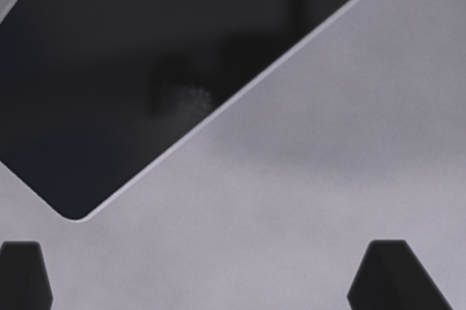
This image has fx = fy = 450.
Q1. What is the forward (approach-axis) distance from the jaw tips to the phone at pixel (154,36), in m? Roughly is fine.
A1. 0.06 metres

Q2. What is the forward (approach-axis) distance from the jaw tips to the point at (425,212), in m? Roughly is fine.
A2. 0.04 metres

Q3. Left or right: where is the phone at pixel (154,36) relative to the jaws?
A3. left

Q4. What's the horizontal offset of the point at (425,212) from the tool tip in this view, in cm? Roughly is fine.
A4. right 8 centimetres

